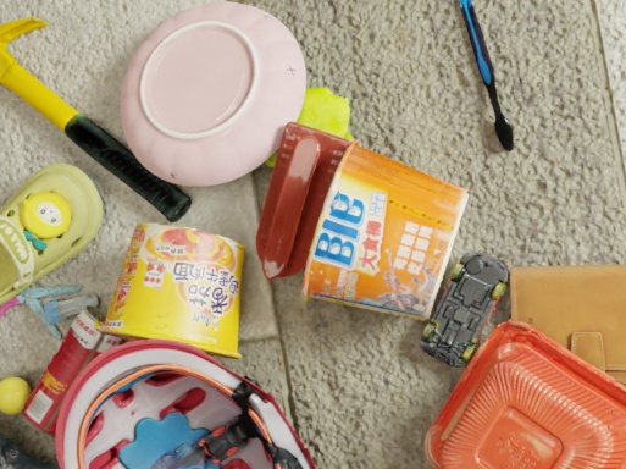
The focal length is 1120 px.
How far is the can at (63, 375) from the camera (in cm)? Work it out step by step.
Edges: (99, 319), (24, 417)
Physical size across the line of sight ~ 12.7 cm
Size in pixels = sqrt((99 - 24)**2 + (417 - 319)**2) = 123 px
Depth = focal length * physical size / size in pixels = 1120 * 12.7 / 123 = 115.6 cm
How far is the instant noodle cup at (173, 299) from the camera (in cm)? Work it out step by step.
Edges: (102, 328), (240, 356)
Physical size across the line of sight ~ 13.4 cm
Size in pixels = sqrt((240 - 102)**2 + (356 - 328)**2) = 141 px
Depth = focal length * physical size / size in pixels = 1120 * 13.4 / 141 = 106.4 cm
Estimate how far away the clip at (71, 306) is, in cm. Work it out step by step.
Edges: (45, 312), (99, 303)
Physical size across the line of sight ~ 5.6 cm
Size in pixels = sqrt((99 - 45)**2 + (312 - 303)**2) = 55 px
Depth = focal length * physical size / size in pixels = 1120 * 5.6 / 55 = 114.0 cm
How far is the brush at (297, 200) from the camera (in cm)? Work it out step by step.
Edges: (319, 130), (268, 278)
Physical size across the line of sight ~ 14.5 cm
Size in pixels = sqrt((319 - 268)**2 + (278 - 130)**2) = 157 px
Depth = focal length * physical size / size in pixels = 1120 * 14.5 / 157 = 103.4 cm
